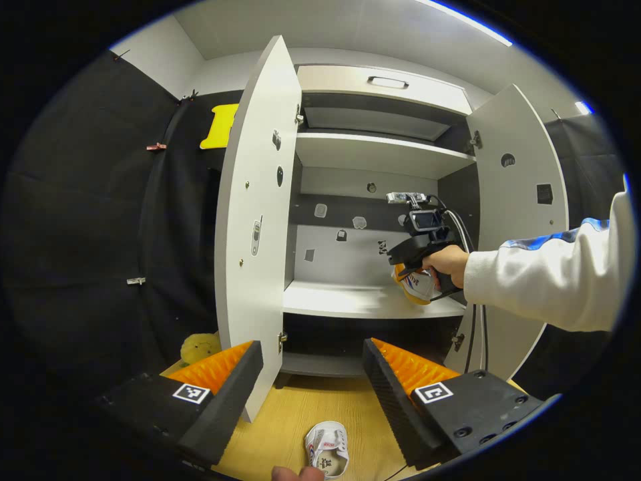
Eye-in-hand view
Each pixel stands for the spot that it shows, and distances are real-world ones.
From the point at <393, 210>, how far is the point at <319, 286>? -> The Euclidean distance from the point at <393, 210> to the point at <319, 286> measures 38.8 centimeters.
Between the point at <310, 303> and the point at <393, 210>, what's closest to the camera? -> Of the two, the point at <310, 303> and the point at <393, 210>, the one nearest the camera is the point at <310, 303>.
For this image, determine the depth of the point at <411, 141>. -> From where the picture was taken, the point at <411, 141> is about 68.5 centimeters away.
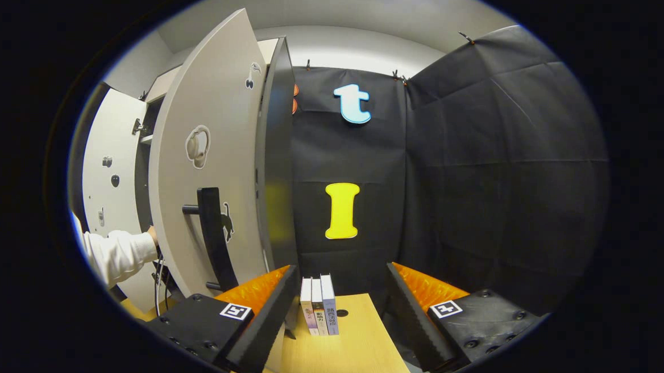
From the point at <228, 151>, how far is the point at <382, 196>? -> The Euclidean distance from the point at <228, 151> to the point at <382, 196> measures 82.5 centimeters.
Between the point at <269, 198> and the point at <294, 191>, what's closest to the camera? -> Of the two, the point at <269, 198> and the point at <294, 191>, the one nearest the camera is the point at <269, 198>.
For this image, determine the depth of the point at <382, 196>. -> From where the picture was taken, the point at <382, 196> is about 93.5 centimeters away.
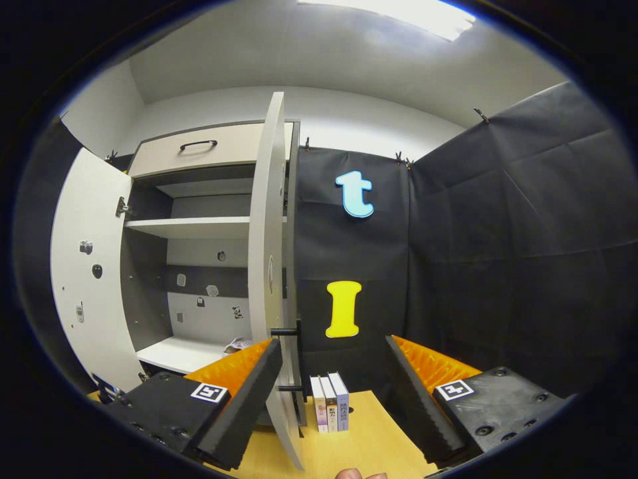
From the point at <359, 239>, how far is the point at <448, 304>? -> The Euclidean distance from the point at <359, 239> to the point at <448, 304> measures 55.5 centimeters.
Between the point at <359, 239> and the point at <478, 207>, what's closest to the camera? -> Of the two, the point at <359, 239> and the point at <478, 207>, the one nearest the camera is the point at <478, 207>.
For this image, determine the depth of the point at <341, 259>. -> From where the picture was taken, the point at <341, 259> is about 101.7 centimeters away.
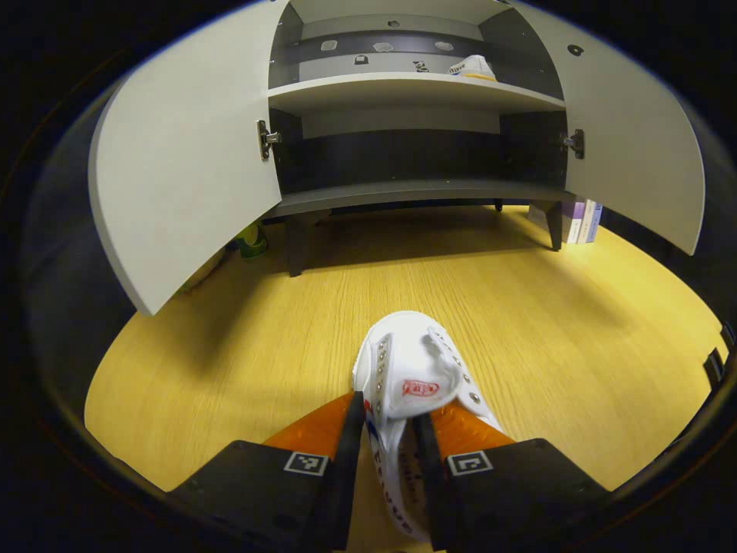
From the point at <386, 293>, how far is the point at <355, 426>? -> The Euclidean distance from the point at <386, 293> to the point at <355, 426> measures 23.1 centimeters.
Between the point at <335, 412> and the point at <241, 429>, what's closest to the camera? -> Of the two, the point at <335, 412> and the point at <241, 429>, the one nearest the camera is the point at <335, 412>.
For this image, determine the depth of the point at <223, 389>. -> From where the picture was taken, the point at <223, 389> is about 20.3 centimeters away.
